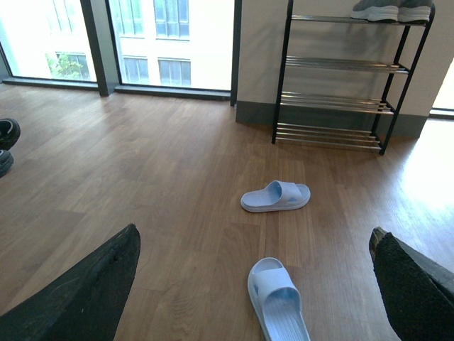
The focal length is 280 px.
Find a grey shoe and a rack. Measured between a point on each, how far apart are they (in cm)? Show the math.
Grey shoe: at (385, 13), depth ~ 95.8 cm
Rack: at (363, 140), depth ~ 131.9 cm
Gap in the image plane ~ 40.0 cm
Depth gap = 131.9 - 95.8 = 36.1 cm
Total distance = sqrt(gap in the image plane**2 + depth gap**2) = sqrt(40.0**2 + 36.1**2) = 53.9 cm
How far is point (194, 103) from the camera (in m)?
1.756
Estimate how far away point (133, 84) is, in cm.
202.4
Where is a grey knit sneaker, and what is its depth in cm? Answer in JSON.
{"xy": [413, 11], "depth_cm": 94.7}
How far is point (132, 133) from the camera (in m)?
1.383
